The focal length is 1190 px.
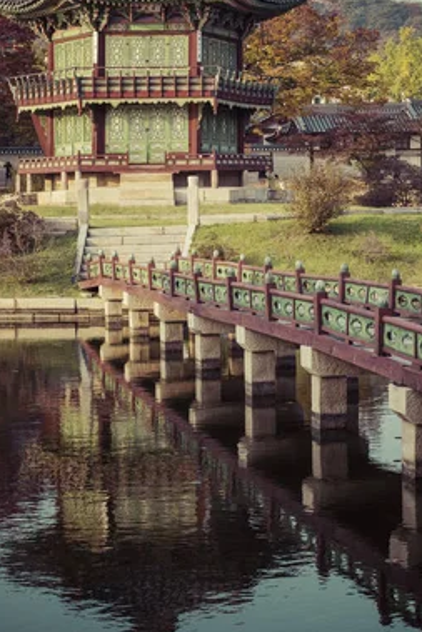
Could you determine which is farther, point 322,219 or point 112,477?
point 322,219

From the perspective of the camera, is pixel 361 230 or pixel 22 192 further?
pixel 22 192

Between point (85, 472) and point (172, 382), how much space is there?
30.7ft

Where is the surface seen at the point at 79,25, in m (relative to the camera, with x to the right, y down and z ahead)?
(-6.69, -14.73, 60.04)

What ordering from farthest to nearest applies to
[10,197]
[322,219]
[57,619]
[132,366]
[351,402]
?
[10,197]
[322,219]
[132,366]
[351,402]
[57,619]

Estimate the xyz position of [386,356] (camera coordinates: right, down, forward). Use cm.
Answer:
(297, 68, 2009)

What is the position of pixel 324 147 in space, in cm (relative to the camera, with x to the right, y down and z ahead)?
(610, -906, 6344)

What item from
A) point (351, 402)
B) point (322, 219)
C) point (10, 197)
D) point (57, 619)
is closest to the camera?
point (57, 619)

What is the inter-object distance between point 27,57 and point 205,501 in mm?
53838

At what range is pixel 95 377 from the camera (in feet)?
103

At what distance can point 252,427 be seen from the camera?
25.3 m

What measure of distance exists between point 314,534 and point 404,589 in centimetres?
265

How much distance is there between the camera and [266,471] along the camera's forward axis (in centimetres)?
2163

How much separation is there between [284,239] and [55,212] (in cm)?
1191

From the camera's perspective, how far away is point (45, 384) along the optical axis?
3082 centimetres

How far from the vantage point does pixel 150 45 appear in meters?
58.8

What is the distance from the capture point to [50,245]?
47.2m

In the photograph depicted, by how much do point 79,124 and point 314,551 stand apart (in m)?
46.1

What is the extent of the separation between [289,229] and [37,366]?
16.0m

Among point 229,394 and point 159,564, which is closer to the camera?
point 159,564

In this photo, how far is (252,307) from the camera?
87.7 ft

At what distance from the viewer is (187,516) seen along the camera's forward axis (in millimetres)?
18711

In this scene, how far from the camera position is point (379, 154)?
6098 cm
